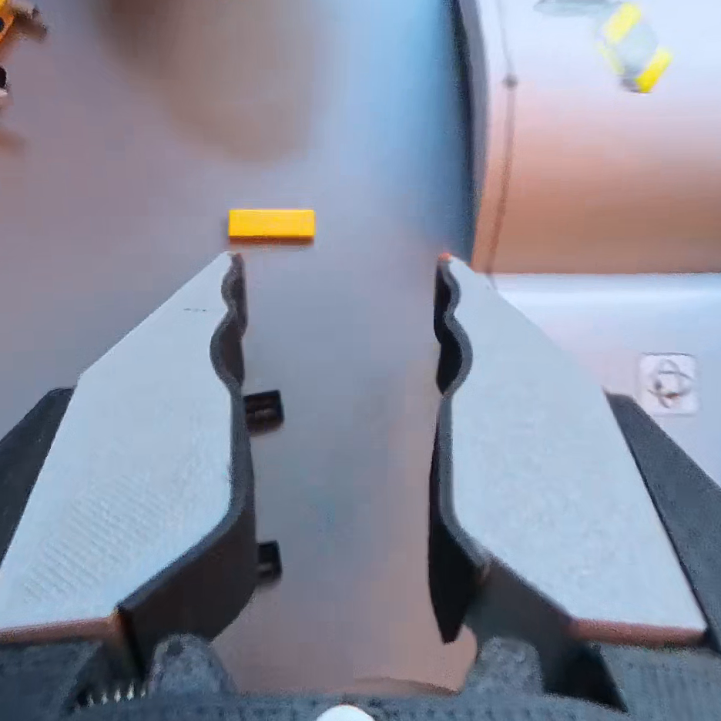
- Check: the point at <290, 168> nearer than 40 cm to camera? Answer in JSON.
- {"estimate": true}
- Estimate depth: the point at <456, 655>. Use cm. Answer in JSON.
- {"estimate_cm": 16.0}
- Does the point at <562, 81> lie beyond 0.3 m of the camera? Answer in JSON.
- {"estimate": false}
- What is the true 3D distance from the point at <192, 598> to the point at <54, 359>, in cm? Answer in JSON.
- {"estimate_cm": 11.8}
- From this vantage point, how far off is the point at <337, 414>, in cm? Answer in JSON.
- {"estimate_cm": 16.8}
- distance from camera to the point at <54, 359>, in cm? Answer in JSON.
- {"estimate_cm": 16.5}
